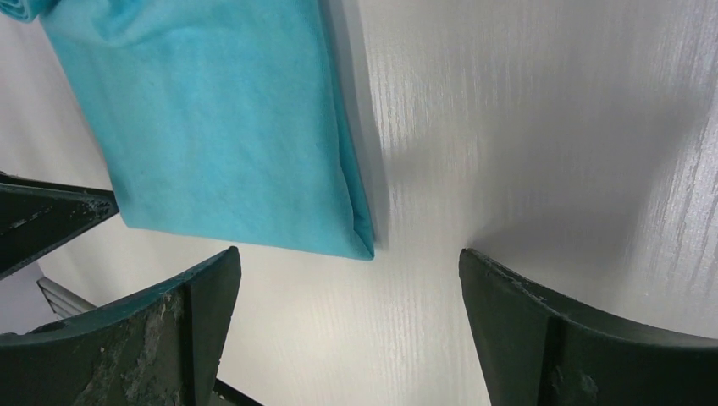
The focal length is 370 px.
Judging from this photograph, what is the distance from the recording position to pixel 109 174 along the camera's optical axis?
0.287 metres

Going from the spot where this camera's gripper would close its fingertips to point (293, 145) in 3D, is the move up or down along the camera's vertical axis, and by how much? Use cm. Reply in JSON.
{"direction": "up", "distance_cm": 4.8}

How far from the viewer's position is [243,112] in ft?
0.586

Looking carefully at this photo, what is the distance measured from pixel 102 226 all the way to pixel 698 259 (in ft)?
1.459

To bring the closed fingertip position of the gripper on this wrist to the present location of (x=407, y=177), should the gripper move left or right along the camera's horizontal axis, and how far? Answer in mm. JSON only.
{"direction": "right", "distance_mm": 24}

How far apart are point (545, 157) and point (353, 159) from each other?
76 millimetres

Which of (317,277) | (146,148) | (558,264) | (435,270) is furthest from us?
(146,148)

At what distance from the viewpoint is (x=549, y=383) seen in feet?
0.267

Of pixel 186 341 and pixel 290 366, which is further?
pixel 290 366

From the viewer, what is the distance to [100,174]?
31.8cm

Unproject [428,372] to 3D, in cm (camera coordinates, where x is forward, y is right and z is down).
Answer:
(19.1, 3.6, 8.8)

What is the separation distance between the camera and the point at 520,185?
5.01 inches

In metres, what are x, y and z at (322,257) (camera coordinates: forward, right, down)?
(0.200, -0.020, 0.028)

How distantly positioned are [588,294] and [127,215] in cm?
32.2

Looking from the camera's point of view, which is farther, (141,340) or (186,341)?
(186,341)

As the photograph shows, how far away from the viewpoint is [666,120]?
0.324 feet

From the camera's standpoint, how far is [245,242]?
0.224m

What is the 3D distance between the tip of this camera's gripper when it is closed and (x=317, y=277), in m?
0.066

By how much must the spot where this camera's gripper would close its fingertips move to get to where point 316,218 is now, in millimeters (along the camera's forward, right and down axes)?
(33, -17, -14)

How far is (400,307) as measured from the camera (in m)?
0.183

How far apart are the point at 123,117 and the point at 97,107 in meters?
0.031

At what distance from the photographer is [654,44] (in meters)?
0.094

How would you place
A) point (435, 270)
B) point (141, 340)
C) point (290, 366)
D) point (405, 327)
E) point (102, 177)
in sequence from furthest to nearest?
point (102, 177) > point (290, 366) > point (405, 327) > point (435, 270) > point (141, 340)

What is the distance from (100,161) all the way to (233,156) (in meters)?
0.189

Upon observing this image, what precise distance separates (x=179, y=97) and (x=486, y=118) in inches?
6.46

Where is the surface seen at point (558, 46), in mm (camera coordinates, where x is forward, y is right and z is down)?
(105, 58, -46)
